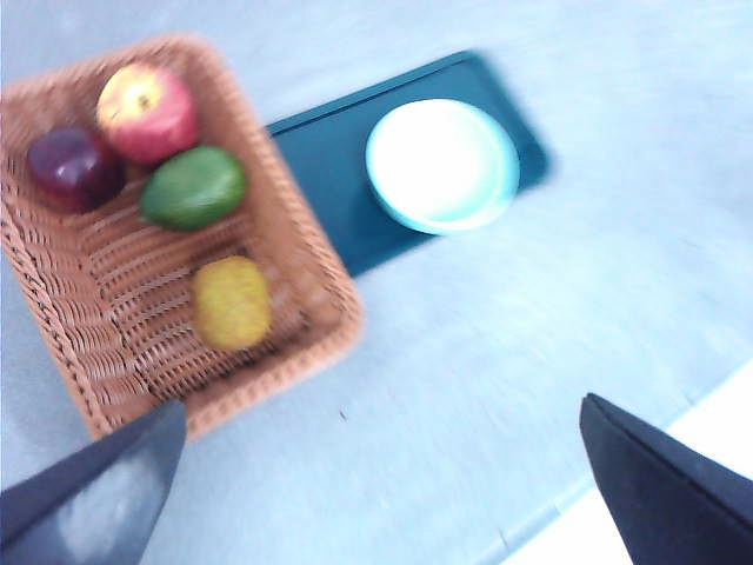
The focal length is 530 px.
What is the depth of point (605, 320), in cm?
50.1
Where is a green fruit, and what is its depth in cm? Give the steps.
Location: (193, 186)
Edge pixels: (141, 215), (240, 166)
Apparent size = sqrt((240 - 141)^2 + (215 - 166)^2) = 110 px
Actual size ≈ 8.3 cm
Distance from the camera = focal length * actual size / apparent size = 530 * 8.3 / 110 = 40.0 cm
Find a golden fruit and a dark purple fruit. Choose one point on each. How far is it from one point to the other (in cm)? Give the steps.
Golden fruit: at (232, 304), depth ≈ 38.5 cm
Dark purple fruit: at (73, 164), depth ≈ 38.4 cm
Difference across the image ≈ 15.1 cm
Depth difference = 38.5 - 38.4 = 0.1 cm
Distance = sqrt(difference across the image^2 + depth difference^2) = sqrt(15.1^2 + 0.1^2) = 15.1 cm
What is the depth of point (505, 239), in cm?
50.9
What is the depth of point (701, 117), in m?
0.600
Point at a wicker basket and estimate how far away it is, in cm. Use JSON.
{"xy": [106, 343], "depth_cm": 39.1}
